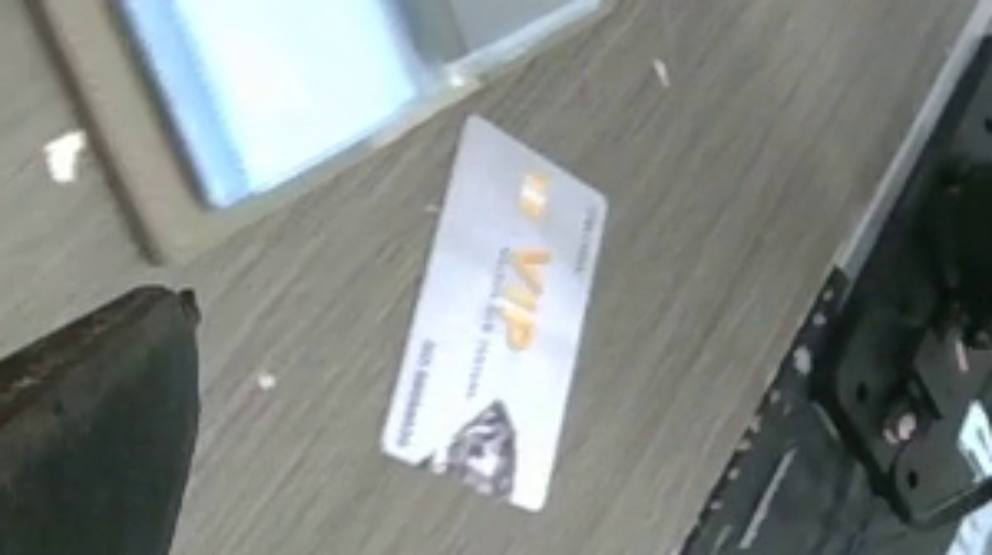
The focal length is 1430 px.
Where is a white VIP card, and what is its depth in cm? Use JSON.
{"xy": [474, 431], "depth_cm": 33.9}
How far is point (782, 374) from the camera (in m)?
0.437
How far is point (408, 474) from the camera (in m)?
0.323
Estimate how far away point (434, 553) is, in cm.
32.6
